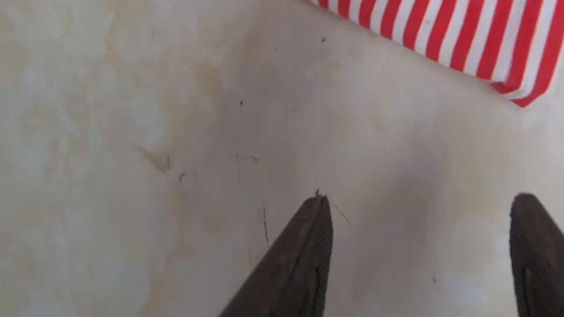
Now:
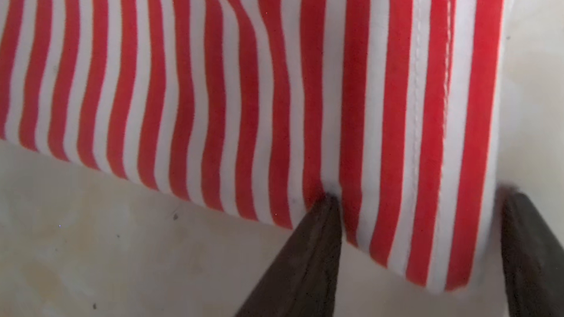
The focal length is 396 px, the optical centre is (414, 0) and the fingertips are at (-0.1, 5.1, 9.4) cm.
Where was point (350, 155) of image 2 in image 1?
out of view
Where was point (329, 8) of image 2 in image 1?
out of view
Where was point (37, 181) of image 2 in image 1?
[227, 1]
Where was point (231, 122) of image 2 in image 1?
out of view
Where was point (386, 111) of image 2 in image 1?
out of view
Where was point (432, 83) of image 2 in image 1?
out of view
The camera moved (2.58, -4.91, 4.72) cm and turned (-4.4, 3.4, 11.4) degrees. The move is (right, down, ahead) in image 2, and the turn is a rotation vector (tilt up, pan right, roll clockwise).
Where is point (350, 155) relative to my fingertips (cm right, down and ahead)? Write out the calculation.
Same point in image 1: out of view, so can't triangulate
Estimated depth ≈ 9.4 cm
Right of the camera ≈ -1.5 cm
Down from the camera ≈ 3.4 cm
Offset = (right, down, depth) − fingertips = (-1.5, 3.4, 9.4) − (-0.1, 5.1, 9.4) = (-1.4, -1.7, 0.0) cm
Between the fingers? maybe
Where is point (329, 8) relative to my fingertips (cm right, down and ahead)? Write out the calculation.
Same point in image 1: out of view, so can't triangulate
Estimated depth ≈ 8.9 cm
Right of the camera = (x − centre x) × depth ÷ focal length = (329 − 414) × 8.9 ÷ 396 = -1.9 cm
Down from the camera = (y − centre y) × depth ÷ focal length = (8 − 0) × 8.9 ÷ 396 = 0.2 cm
Offset = (right, down, depth) − fingertips = (-1.9, 0.2, 8.9) − (-0.1, 5.1, 9.4) = (-1.8, -4.9, -0.5) cm
Between the fingers? no
